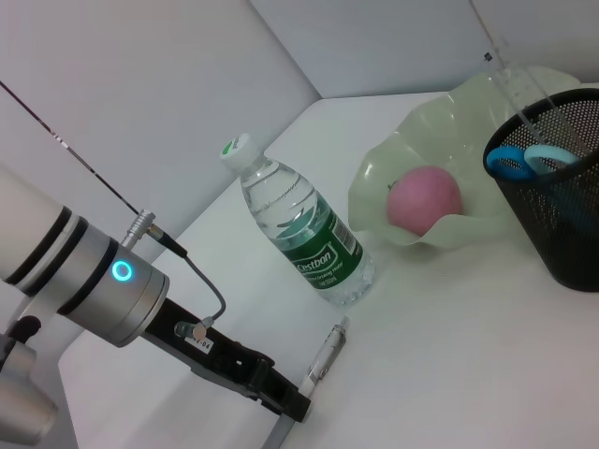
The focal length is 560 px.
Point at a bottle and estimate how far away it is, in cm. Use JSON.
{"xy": [301, 230], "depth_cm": 47.2}
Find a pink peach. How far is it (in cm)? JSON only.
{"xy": [427, 200], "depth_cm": 47.5}
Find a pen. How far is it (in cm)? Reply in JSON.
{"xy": [327, 352], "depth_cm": 47.5}
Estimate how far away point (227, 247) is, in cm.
77.7
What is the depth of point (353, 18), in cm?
74.4
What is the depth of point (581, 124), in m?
0.36
